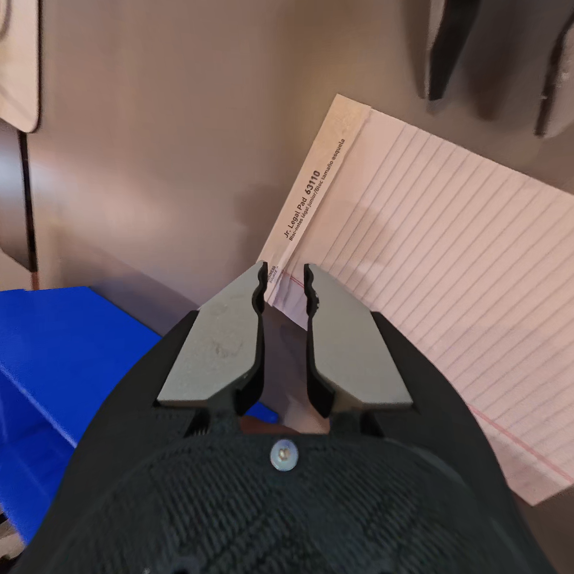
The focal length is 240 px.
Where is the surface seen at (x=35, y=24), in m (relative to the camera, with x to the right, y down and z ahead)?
(-0.230, -0.240, 0.220)

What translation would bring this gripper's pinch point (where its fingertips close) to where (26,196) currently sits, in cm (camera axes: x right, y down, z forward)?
(-32.7, -9.9, 15.0)

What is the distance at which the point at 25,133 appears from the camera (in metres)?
0.276

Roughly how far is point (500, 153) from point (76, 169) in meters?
0.344

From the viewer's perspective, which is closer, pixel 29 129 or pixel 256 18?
pixel 256 18

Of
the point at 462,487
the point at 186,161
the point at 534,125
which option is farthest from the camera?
the point at 186,161

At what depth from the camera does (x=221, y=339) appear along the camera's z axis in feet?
0.268

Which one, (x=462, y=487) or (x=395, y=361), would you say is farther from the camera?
(x=395, y=361)

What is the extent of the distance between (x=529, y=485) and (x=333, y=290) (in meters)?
0.153

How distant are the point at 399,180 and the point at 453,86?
0.043m

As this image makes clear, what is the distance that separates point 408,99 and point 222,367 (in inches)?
5.86

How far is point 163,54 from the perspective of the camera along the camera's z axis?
0.174 m

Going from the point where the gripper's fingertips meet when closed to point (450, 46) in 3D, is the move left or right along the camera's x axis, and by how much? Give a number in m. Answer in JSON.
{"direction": "right", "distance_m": 0.064}

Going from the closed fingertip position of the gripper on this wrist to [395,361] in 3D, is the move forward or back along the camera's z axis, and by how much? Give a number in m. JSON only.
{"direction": "back", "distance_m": 0.078}

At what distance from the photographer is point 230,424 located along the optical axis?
5.8 centimetres

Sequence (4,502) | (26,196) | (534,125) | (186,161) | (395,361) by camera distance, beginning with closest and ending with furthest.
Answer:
(395,361) → (534,125) → (186,161) → (4,502) → (26,196)

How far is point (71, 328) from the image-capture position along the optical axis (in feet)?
0.668

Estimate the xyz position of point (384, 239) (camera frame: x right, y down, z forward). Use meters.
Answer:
(0.055, -0.027, 0.136)

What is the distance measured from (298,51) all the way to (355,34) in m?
0.032

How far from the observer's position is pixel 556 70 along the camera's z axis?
6.7 centimetres

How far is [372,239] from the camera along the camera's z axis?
138 millimetres

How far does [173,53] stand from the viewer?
170 millimetres

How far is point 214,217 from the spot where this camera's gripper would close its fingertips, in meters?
0.074

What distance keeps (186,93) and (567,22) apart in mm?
194

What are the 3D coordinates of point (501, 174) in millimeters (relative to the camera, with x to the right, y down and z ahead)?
(98, -51, 110)

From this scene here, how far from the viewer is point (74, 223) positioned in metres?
0.265

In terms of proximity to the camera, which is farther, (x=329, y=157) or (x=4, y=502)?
(x=4, y=502)
